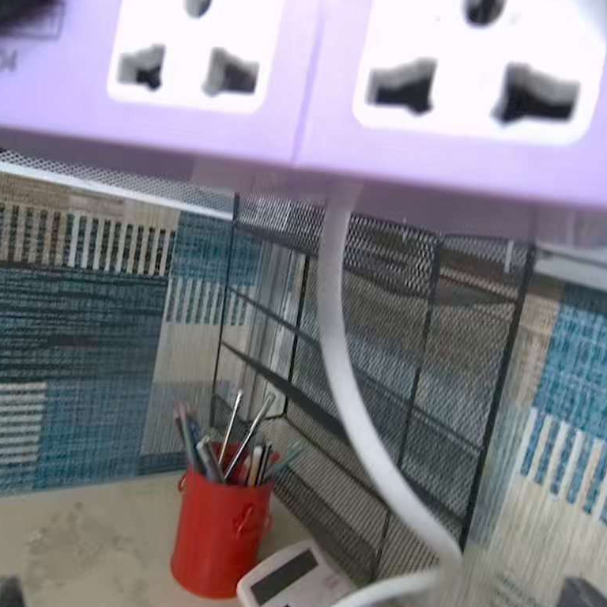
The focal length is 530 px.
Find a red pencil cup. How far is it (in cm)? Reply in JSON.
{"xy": [224, 510], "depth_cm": 51.5}
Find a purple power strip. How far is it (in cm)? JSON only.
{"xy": [603, 30], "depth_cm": 7.5}
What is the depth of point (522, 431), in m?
0.50
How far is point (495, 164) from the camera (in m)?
0.08
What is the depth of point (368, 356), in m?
0.66
